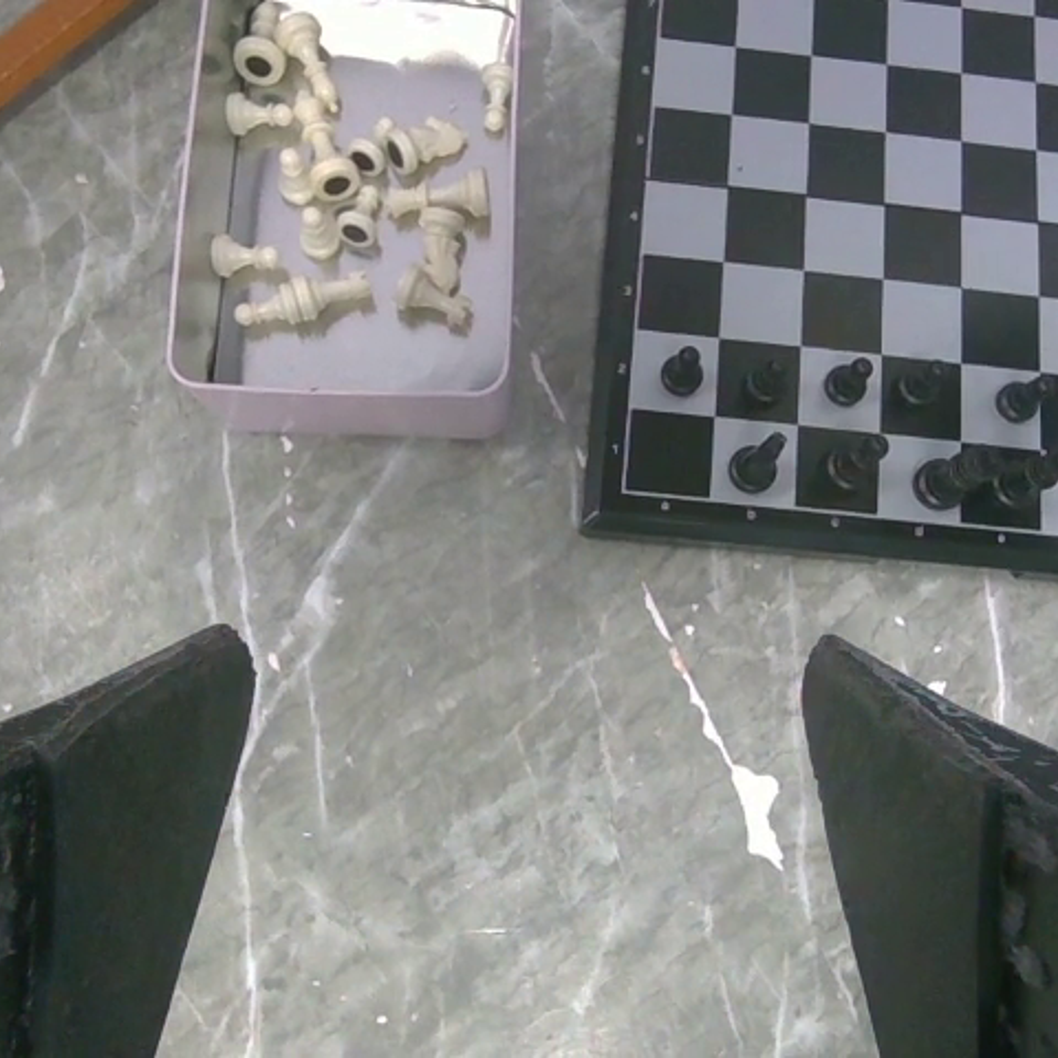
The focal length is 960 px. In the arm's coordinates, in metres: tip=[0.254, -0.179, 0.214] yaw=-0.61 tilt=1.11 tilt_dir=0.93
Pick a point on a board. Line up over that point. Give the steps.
Board: at (951, 186)
Spot straight below the gripper: (510, 707)
Offset right in the picture: about 0.172 m
Offset up in the picture: about 0.207 m
Picture right, in the arm's axes = (cos(yaw), sin(yaw)) = (cos(-0.61), sin(-0.61)) = (0.820, -0.573)
Picture up, in the arm's axes = (-sin(yaw), cos(yaw)) = (0.573, 0.820)
Move = offset right * picture right + offset up * picture up = 0.172 * (0.820, -0.573) + 0.207 * (0.573, 0.820) = (0.260, 0.071) m
Target = tip + move = (0.254, -0.179) + (0.260, 0.071) = (0.514, -0.108) m
Distance to move = sqrt(0.260^2 + 0.071^2) = 0.270 m
Lined up already (within 0.02 m)? 0.270 >= 0.02, so no
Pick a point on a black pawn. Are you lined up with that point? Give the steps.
Black pawn: at (684, 373)
Spot straight below the gripper: (510, 707)
Offset right in the picture: about 0.060 m
Offset up in the picture: about 0.120 m
Picture right, in the arm's axes = (cos(yaw), sin(yaw)) = (cos(-0.61), sin(-0.61)) = (0.820, -0.573)
Picture up, in the arm's axes = (-sin(yaw), cos(yaw)) = (0.573, 0.820)
Move = offset right * picture right + offset up * picture up = 0.060 * (0.820, -0.573) + 0.120 * (0.573, 0.820) = (0.118, 0.064) m
Target = tip + move = (0.254, -0.179) + (0.118, 0.064) = (0.372, -0.115) m
Distance to move = sqrt(0.118^2 + 0.064^2) = 0.134 m
Lined up (within 0.02 m)? 0.134 >= 0.02, so no
